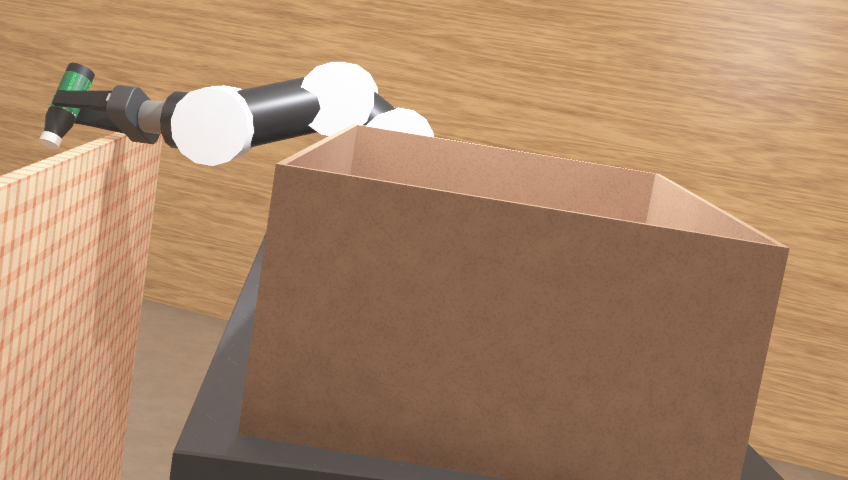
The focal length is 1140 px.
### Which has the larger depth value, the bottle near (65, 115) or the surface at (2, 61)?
The surface at (2, 61).

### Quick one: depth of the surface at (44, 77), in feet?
Roughly 15.3 ft.

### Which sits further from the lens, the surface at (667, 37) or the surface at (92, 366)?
The surface at (667, 37).

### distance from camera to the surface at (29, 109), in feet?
Roughly 15.5 ft.

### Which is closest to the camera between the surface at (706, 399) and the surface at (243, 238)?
The surface at (706, 399).

